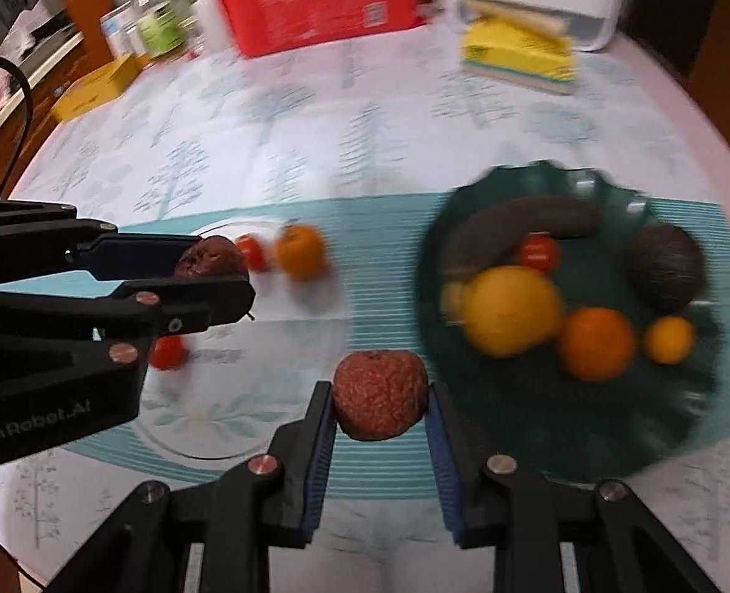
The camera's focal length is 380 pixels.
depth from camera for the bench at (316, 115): About 372 mm.
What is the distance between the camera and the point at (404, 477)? About 202 mm.
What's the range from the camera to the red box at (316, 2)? About 400 mm.
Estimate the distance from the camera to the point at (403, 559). About 178 mm.
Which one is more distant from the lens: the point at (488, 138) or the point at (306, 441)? The point at (488, 138).
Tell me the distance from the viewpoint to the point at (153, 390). About 245 mm.
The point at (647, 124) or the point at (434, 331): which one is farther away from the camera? The point at (647, 124).
